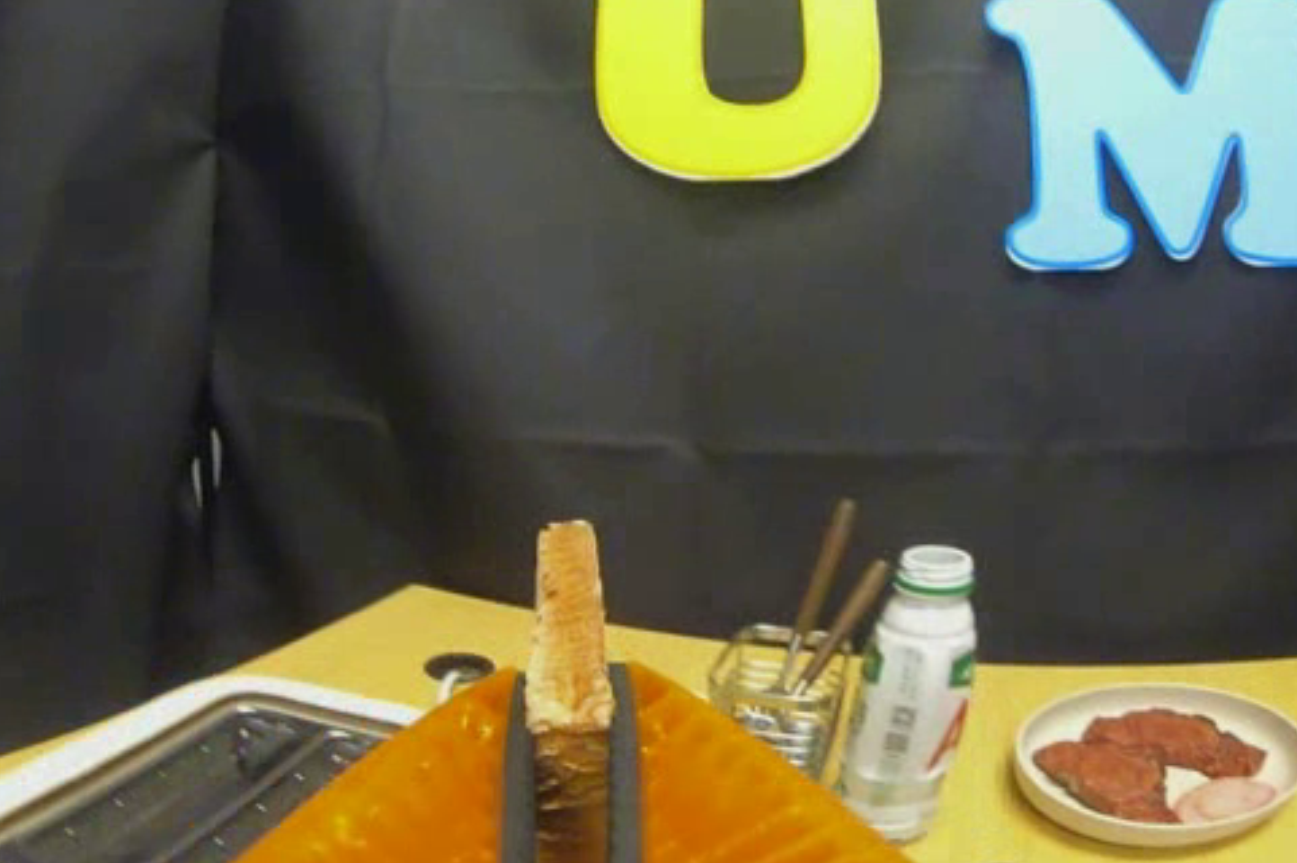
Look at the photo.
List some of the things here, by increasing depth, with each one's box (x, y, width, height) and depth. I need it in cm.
1. white bottle: [839, 545, 134, 296]; 37.8 cm
2. red meat slice: [1033, 739, 140, 86]; 37.9 cm
3. red meat slice: [1081, 709, 184, 70]; 41.2 cm

